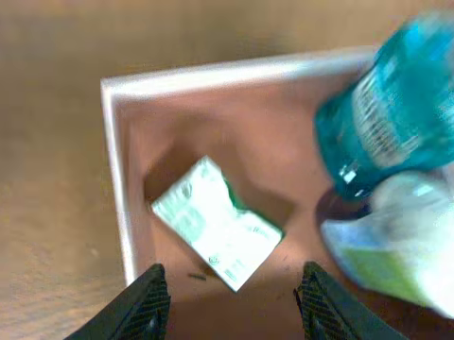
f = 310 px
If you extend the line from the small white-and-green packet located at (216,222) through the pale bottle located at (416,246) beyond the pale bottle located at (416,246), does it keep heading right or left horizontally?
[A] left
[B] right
[B]
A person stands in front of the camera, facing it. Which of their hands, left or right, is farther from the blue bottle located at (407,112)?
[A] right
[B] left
[A]
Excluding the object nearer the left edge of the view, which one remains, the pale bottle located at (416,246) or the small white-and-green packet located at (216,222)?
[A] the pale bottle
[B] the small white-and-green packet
[A]
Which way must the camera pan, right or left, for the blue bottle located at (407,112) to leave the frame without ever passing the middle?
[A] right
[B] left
[B]
